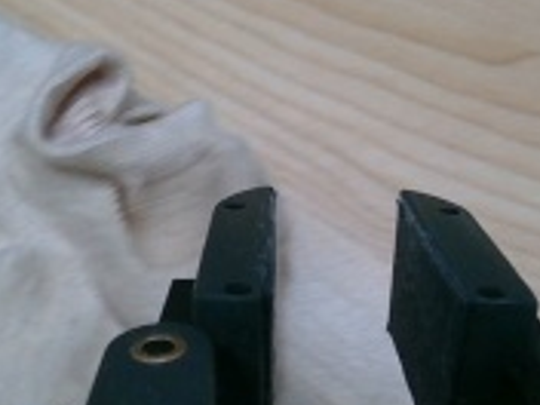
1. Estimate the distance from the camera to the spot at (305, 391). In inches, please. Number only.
5.0
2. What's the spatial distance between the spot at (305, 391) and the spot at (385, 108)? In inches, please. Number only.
3.1
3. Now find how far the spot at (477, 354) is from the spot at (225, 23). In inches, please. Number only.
5.8
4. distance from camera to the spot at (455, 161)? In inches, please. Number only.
6.4
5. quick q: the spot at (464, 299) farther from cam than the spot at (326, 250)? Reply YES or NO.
NO.
